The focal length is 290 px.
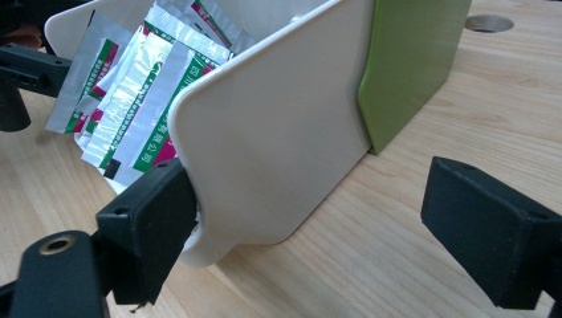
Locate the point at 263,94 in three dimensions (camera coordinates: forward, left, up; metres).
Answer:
(0.092, 0.006, 0.020)

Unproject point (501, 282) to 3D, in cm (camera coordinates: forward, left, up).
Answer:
(6.2, -4.8, -2.7)

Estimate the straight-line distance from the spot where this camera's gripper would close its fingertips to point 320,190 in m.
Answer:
0.059

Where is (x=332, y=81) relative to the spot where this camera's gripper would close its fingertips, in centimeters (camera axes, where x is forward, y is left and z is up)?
(0.5, -1.2, 3.8)

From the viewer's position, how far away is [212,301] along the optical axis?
0.485 feet

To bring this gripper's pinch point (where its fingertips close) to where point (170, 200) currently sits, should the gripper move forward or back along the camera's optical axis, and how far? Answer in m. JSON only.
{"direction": "back", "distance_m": 0.039}

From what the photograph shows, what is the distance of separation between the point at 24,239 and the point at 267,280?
0.171 meters

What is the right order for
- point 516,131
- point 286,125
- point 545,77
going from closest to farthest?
point 286,125, point 516,131, point 545,77

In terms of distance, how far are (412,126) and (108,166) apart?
20.1 centimetres

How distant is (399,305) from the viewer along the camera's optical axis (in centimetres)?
13.5

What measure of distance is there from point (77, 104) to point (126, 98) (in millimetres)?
45

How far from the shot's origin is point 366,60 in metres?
0.137

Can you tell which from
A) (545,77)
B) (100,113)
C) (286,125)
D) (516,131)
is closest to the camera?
(286,125)

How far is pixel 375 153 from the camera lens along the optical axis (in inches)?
7.74

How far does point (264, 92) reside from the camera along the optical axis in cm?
9.2

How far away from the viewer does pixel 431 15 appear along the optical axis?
164 millimetres

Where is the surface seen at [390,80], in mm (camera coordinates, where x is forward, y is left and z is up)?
(160, -61, 44)

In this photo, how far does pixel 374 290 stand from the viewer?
5.54 inches

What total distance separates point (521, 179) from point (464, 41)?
0.189m

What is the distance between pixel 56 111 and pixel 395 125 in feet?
0.684

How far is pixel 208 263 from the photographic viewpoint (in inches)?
4.48

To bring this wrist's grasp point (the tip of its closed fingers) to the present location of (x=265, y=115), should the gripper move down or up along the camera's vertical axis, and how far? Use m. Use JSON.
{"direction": "up", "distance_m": 0.021}

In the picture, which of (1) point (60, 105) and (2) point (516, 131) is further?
(2) point (516, 131)

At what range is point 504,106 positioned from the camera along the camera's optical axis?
21.9cm

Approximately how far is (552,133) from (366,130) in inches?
5.17

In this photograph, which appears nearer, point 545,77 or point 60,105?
point 60,105
